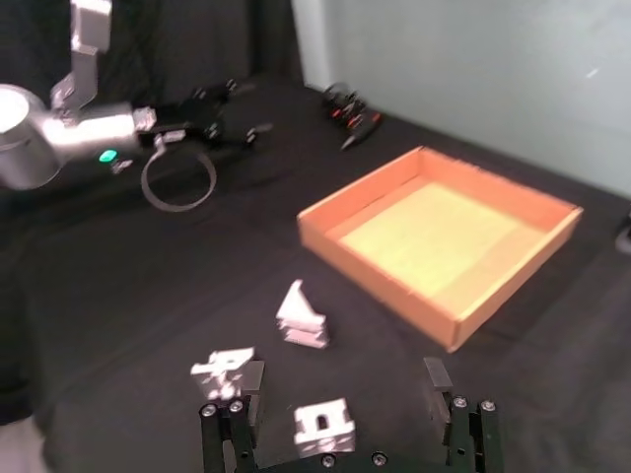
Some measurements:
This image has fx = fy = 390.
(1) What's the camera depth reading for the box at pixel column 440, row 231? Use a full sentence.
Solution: The depth of the box at pixel column 440, row 231 is 432 mm.
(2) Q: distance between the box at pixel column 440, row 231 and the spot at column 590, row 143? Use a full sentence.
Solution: Taking depth into account, the box at pixel column 440, row 231 and the spot at column 590, row 143 are 485 mm apart.
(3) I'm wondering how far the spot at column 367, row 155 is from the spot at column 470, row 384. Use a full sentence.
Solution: The distance separating the spot at column 470, row 384 and the spot at column 367, row 155 is roughly 371 mm.
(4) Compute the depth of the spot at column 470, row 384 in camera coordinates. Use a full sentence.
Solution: The distance from the camera to the spot at column 470, row 384 is 295 mm.
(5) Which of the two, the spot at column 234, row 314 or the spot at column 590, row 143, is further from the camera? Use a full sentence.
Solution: Comparing how far the spot at column 234, row 314 and the spot at column 590, row 143 are from the camera, the farther is the spot at column 590, row 143.
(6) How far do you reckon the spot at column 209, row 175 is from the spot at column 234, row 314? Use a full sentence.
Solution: The 3D distance between the spot at column 209, row 175 and the spot at column 234, row 314 comes to 268 mm.
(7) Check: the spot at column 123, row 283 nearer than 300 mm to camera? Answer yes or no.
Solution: no
